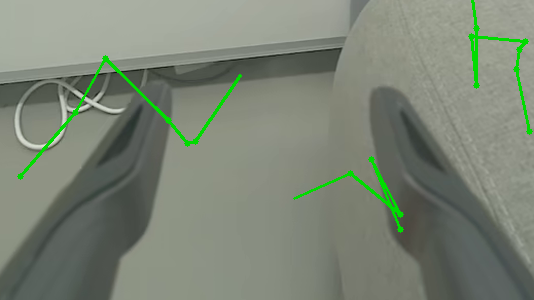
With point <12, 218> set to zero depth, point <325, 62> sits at 16.6 cm.
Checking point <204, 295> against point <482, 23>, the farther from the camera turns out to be point <204, 295>.
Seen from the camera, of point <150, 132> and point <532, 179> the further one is point <532, 179>.
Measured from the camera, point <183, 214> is 62.7 cm away.
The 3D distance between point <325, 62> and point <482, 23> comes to 54.6 cm.
